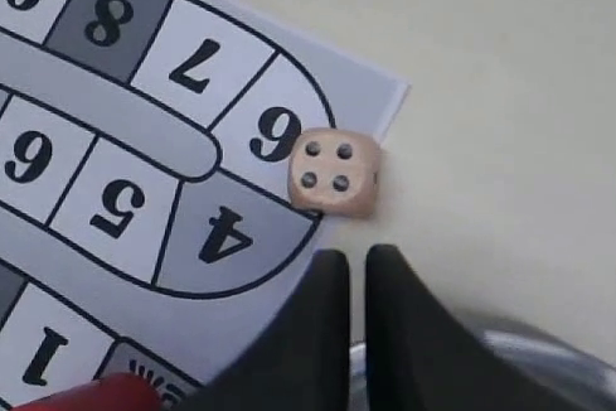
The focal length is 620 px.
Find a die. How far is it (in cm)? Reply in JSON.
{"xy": [334, 174], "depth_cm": 21.4}
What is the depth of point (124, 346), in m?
0.25
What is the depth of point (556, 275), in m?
0.22
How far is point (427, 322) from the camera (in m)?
0.09
